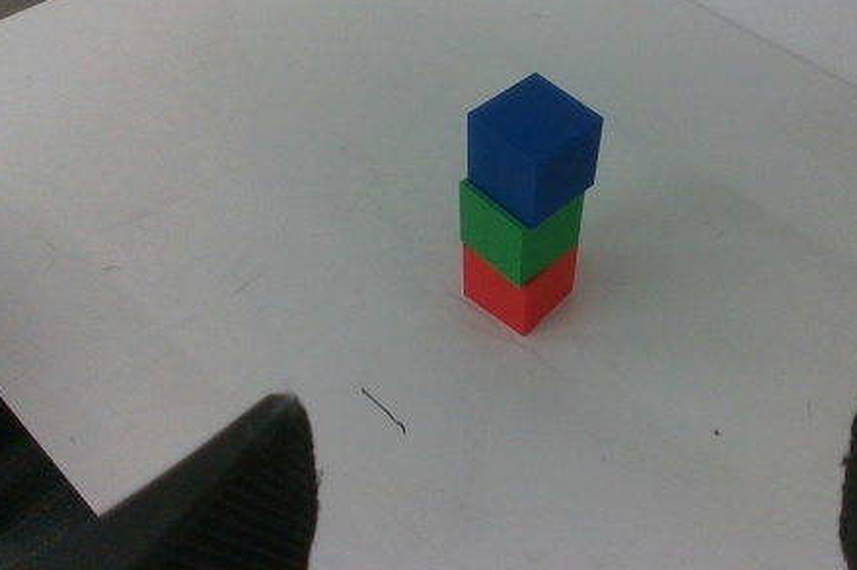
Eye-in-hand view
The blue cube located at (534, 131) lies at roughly 43.6 cm from the camera.
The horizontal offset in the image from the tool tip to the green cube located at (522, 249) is 1.6 cm left.
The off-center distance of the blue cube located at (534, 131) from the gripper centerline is 1.0 cm left.
